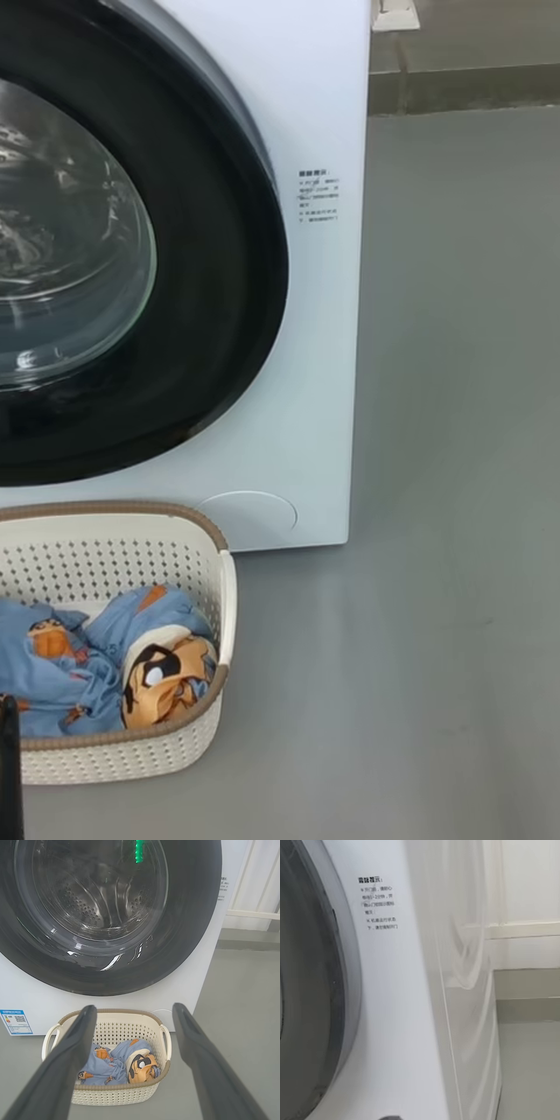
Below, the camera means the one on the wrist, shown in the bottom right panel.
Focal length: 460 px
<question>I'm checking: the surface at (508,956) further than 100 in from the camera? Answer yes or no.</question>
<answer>no</answer>
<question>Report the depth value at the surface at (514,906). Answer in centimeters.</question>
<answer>approx. 121.8 cm</answer>
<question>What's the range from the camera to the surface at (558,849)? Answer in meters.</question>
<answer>approx. 1.141 m</answer>
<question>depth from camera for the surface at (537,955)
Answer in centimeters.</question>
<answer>approx. 124.7 cm</answer>
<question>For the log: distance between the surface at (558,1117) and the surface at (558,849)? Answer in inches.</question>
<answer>approx. 26.4 in</answer>
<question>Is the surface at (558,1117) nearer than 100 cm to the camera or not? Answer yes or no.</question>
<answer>yes</answer>
